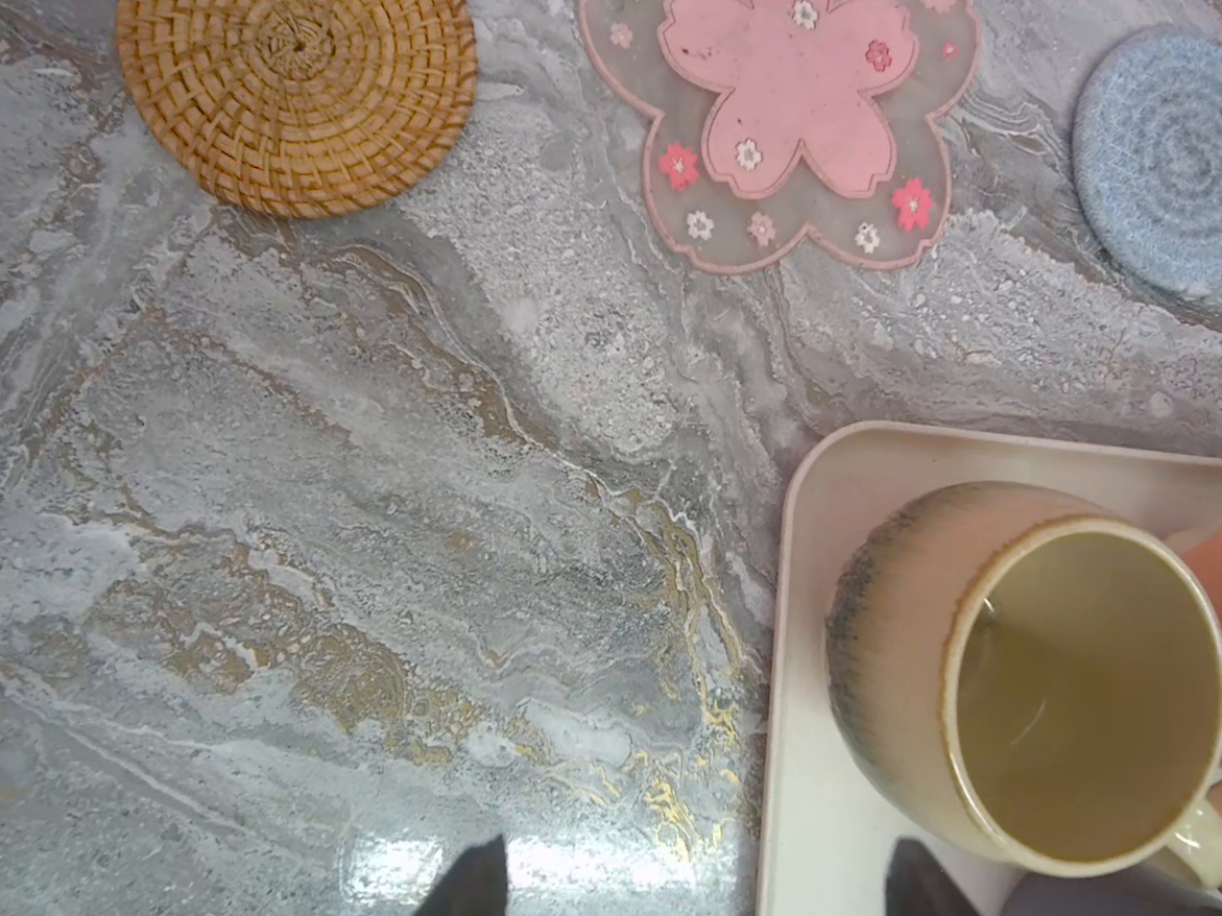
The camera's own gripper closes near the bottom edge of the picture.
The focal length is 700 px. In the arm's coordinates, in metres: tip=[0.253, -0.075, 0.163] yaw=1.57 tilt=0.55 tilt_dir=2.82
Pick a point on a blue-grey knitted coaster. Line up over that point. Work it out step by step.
Blue-grey knitted coaster: at (1180, 130)
Going straight down, the gripper lands at: (605, 657)
Error right in the picture ~ 0.236 m
Error up in the picture ~ 0.196 m
Picture right, in the arm's axes = (cos(yaw), sin(yaw)) = (cos(1.57), sin(1.57)) = (0.001, 1.000)
Picture up, in the arm's axes = (-sin(yaw), cos(yaw)) = (-1.000, 0.001)
Move = error right * picture right + error up * picture up = 0.236 * (0.001, 1.000) + 0.196 * (-1.000, 0.001) = (-0.196, 0.236) m
Goal = tip + move = (0.253, -0.075) + (-0.196, 0.236) = (0.057, 0.161) m
Distance to move = sqrt((-0.196)**2 + 0.236**2) = 0.307 m
Lined up to begin with (within 0.02 m)? 0.307 >= 0.02, so no
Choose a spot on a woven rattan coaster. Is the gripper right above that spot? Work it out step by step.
Woven rattan coaster: at (297, 34)
Going straight down, the gripper lands at: (605, 657)
Error right in the picture ~ -0.101 m
Error up in the picture ~ 0.194 m
Picture right, in the arm's axes = (cos(yaw), sin(yaw)) = (cos(1.57), sin(1.57)) = (0.001, 1.000)
Picture up, in the arm's axes = (-sin(yaw), cos(yaw)) = (-1.000, 0.001)
Move = error right * picture right + error up * picture up = -0.101 * (0.001, 1.000) + 0.194 * (-1.000, 0.001) = (-0.194, -0.101) m
Goal = tip + move = (0.253, -0.075) + (-0.194, -0.101) = (0.059, -0.176) m
Distance to move = sqrt((-0.194)**2 + (-0.101)**2) = 0.219 m
Lined up (within 0.02 m)? 0.219 >= 0.02, so no
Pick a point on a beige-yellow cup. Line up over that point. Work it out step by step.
Beige-yellow cup: at (1028, 652)
Going straight down, the gripper lands at: (605, 657)
Error right in the picture ~ 0.142 m
Error up in the picture ~ 0.003 m
Picture right, in the arm's axes = (cos(yaw), sin(yaw)) = (cos(1.57), sin(1.57)) = (0.001, 1.000)
Picture up, in the arm's axes = (-sin(yaw), cos(yaw)) = (-1.000, 0.001)
Move = error right * picture right + error up * picture up = 0.142 * (0.001, 1.000) + 0.003 * (-1.000, 0.001) = (-0.003, 0.142) m
Goal = tip + move = (0.253, -0.075) + (-0.003, 0.142) = (0.250, 0.067) m
Distance to move = sqrt((-0.003)**2 + 0.142**2) = 0.142 m
Lined up to begin with (within 0.02 m)? 0.142 >= 0.02, so no
